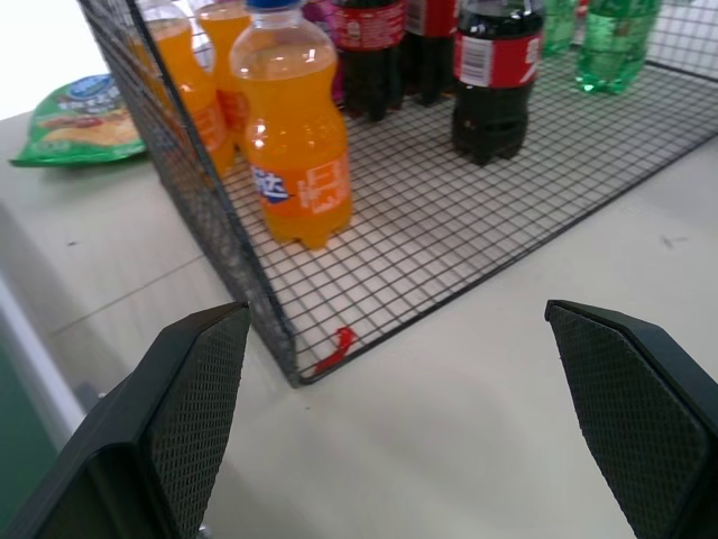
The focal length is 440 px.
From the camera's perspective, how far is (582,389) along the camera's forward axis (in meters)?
0.090

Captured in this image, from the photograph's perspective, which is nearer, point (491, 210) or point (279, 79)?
point (279, 79)

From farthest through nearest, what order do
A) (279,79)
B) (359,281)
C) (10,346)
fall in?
(359,281) → (279,79) → (10,346)

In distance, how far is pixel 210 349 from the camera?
0.081 meters

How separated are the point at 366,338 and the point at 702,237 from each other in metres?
0.220

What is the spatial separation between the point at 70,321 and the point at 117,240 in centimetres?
7.7

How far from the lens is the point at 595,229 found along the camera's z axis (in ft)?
0.924

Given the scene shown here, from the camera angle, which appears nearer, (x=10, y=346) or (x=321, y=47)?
(x=10, y=346)

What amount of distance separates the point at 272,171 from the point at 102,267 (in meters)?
0.148

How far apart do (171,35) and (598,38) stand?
35.9cm

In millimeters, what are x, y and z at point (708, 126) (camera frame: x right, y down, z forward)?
(296, -128, 362)

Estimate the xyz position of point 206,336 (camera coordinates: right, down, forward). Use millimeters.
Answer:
(-27, 11, 80)

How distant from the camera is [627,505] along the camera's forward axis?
0.241 ft

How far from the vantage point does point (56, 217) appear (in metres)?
0.352

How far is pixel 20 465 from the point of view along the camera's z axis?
0.433 ft

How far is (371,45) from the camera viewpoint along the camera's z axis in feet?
1.146

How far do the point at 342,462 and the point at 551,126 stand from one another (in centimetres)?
33.7

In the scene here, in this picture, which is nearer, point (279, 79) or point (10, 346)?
point (10, 346)

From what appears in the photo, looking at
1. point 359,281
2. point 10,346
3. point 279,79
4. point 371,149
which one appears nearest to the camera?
point 10,346

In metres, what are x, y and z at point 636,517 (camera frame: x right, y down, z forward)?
(0.046, 0.039, 0.071)

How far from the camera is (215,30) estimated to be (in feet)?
0.929

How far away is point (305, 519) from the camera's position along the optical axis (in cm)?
17.6

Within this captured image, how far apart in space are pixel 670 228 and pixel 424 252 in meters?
0.158
